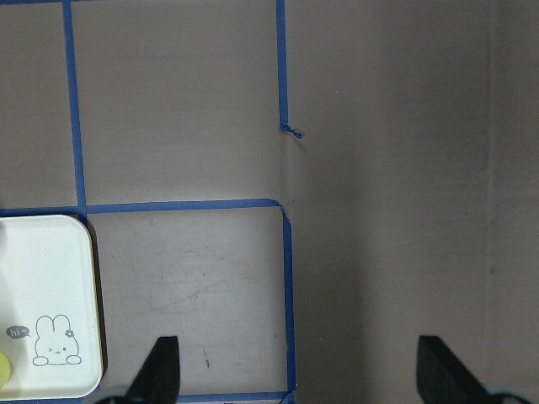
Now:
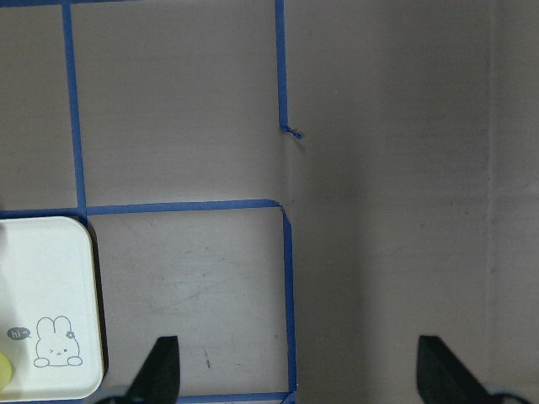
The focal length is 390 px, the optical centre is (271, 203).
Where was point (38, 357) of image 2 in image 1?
[37, 355]
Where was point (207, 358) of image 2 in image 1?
[206, 358]
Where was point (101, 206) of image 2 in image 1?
[101, 205]
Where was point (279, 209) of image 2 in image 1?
[279, 208]
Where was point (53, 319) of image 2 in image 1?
[52, 317]
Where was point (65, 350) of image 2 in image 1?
[64, 349]
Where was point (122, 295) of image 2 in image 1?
[121, 293]
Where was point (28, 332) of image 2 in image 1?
[27, 330]
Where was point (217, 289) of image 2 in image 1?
[217, 289]
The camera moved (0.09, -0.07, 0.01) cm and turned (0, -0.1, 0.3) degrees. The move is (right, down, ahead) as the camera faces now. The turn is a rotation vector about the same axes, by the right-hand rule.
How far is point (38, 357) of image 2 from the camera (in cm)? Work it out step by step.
In image 1: (37, 355)
Lens distortion: small
Corrected for the turn = (37, 355) rotated by (0, 0.1, -0.3) degrees = (39, 356)
Disparity in x = 39 - 38 = 1 px, too small to triangulate
Depth ~ 47.3 cm
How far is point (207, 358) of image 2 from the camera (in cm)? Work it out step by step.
In image 1: (206, 358)
Lens distortion: small
Corrected for the turn = (206, 358) rotated by (0, 0.1, -0.3) degrees = (208, 358)
Disparity in x = 208 - 207 = 1 px, too small to triangulate
Depth ~ 47.5 cm
